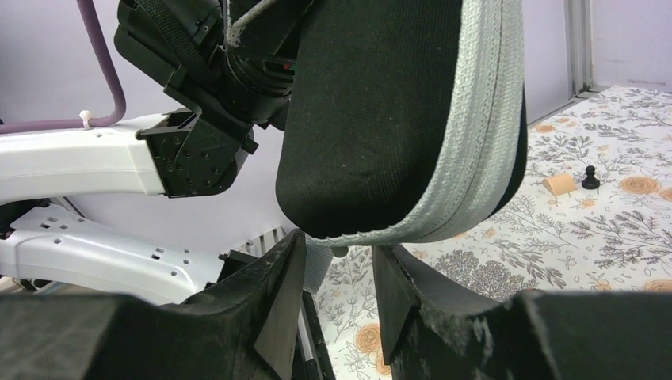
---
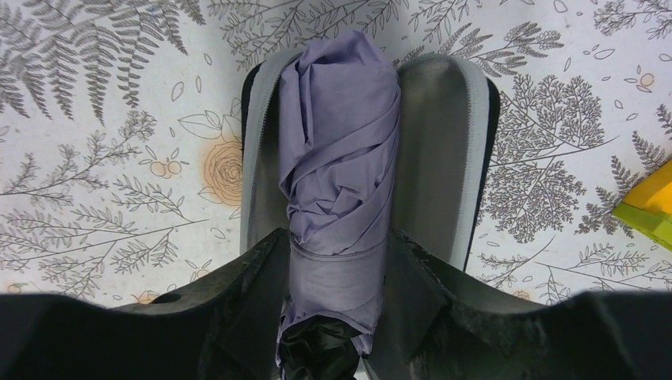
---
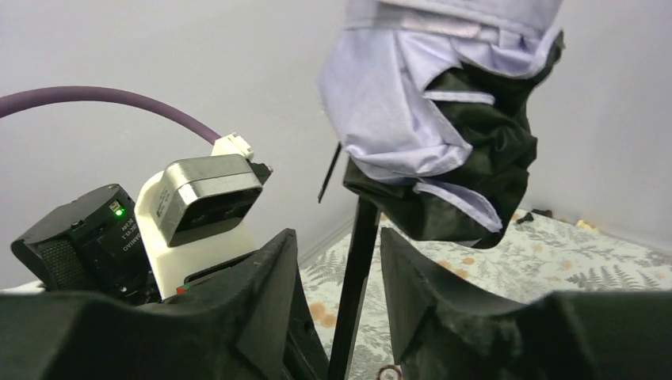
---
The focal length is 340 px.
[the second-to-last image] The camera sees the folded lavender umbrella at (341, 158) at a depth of 6 inches.
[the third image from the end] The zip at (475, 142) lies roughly 3 inches from the fingertips.
